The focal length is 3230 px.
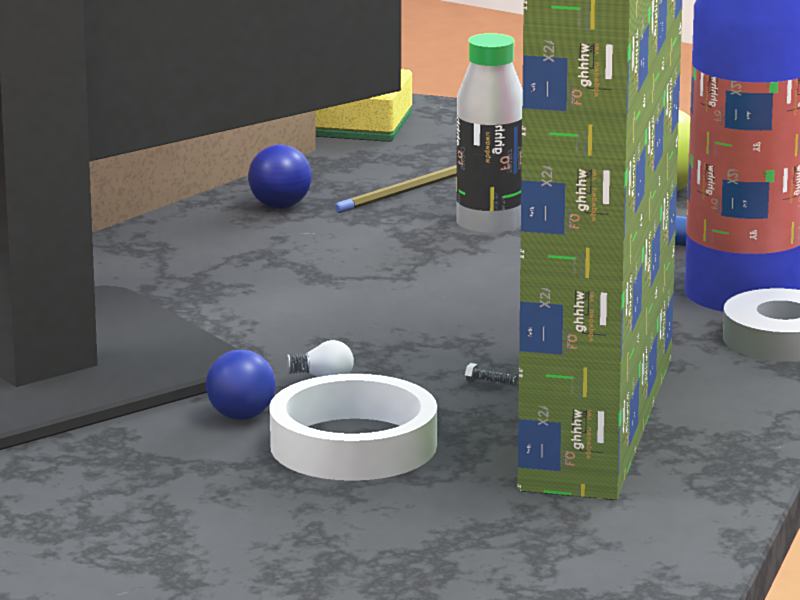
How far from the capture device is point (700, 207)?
1.990 metres

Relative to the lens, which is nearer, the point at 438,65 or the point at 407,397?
the point at 407,397

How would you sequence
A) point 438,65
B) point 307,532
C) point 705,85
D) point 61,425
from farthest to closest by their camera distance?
point 438,65
point 705,85
point 61,425
point 307,532

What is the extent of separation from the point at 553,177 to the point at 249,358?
24.2cm

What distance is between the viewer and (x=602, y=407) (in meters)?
1.727

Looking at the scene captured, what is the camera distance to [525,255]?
1.705 metres

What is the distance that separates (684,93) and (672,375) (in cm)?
275.6

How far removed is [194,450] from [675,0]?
0.370m

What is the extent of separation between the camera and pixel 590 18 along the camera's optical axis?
1.650m

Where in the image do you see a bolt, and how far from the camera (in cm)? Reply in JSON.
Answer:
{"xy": [488, 375], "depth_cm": 189.2}

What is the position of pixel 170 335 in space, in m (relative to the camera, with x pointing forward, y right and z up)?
(1.940, -0.138, -0.021)

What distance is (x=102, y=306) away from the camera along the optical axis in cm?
198.5

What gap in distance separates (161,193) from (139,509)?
18.85 inches

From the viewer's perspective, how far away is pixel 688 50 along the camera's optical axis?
482.4 centimetres

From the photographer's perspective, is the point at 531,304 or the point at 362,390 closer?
the point at 531,304

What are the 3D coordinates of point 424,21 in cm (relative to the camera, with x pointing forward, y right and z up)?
(496.8, 3.8, 42.8)

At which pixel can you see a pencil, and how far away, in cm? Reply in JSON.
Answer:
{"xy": [396, 189], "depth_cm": 219.8}

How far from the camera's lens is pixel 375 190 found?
7.254ft

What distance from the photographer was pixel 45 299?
1.861m
